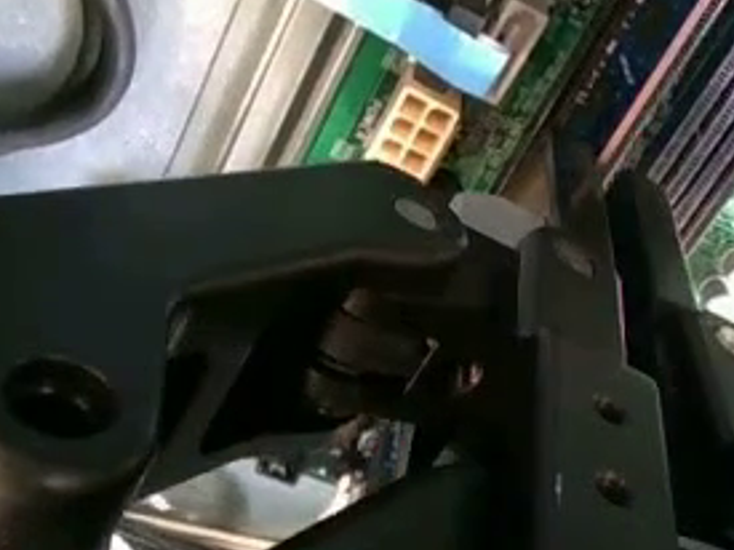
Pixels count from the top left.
How far is the ram seen at column 663, row 38 from where the picture was taken?
Options: 5.4 inches | 9.1 inches | 3.2 inches
5.4 inches
How far is pixel column 110, row 25 from where the picture was taken?
Options: 12.6 inches | 4.3 inches | 7.3 inches
7.3 inches
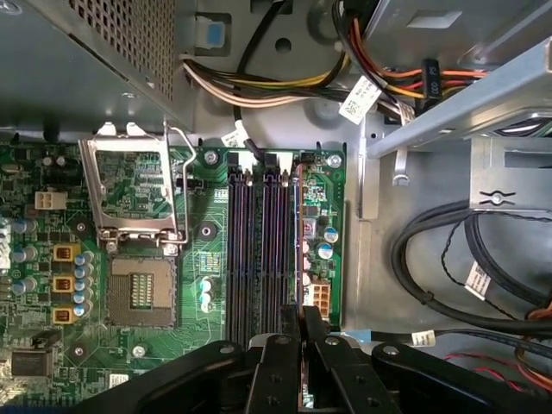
How far is the square metal-framed processor socket seen at column 142, row 293 from where the picture was taken?
Options: 16.0 inches | 7.9 inches
7.9 inches
How far is the green motherboard seen at column 198, row 259 from where the picture was taken?
Options: 16.8 inches | 8.0 inches
8.0 inches
